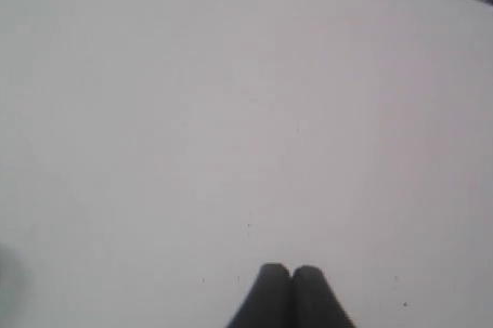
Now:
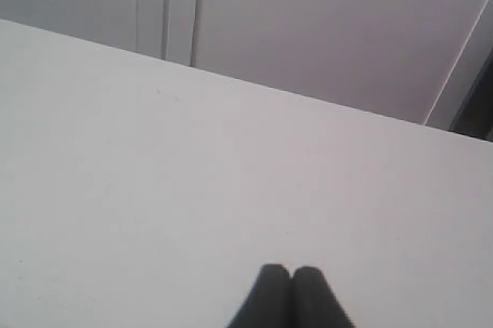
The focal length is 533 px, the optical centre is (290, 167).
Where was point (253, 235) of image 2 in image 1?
[258, 132]
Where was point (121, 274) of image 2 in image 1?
[103, 173]
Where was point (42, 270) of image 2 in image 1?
[9, 163]
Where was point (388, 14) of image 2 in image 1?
out of view
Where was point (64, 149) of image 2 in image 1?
[34, 10]
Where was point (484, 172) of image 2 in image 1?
out of view
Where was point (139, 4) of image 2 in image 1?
out of view
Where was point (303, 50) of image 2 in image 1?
out of view
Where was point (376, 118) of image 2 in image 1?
out of view
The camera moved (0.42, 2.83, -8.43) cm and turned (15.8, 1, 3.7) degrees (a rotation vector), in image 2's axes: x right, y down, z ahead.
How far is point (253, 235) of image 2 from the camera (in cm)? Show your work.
In image 1: (258, 132)
Lens distortion: small
Corrected for the turn = (258, 132) rotated by (-15.8, -1, -3.7) degrees = (250, 283)
Parallax in y = 283 − 235 = 48 px
Pixels from centre = 283 − 167 = 116 px
Depth = (focal length × move down − pixels from centre × move ahead) / parallax = (533 × 2.83 − 116 × (-8.43)) / 48 = (1508.39 − (-977.88)) / 48 = 2486.27 / 48 = 51.8 cm
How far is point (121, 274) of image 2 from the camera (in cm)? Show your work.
In image 1: (103, 173)
Lens distortion: small
Corrected for the turn = (103, 173) rotated by (-15.8, -1, -3.7) degrees = (89, 338)
Parallax in y = 338 − 274 = 64 px
Pixels from centre = 338 − 167 = 171 px
Depth = (focal length × move down − pixels from centre × move ahead) / parallax = (533 × 2.83 − 171 × (-8.43)) / 64 = (1508.39 − (-1441.53)) / 64 = 2949.92 / 64 = 46.1 cm
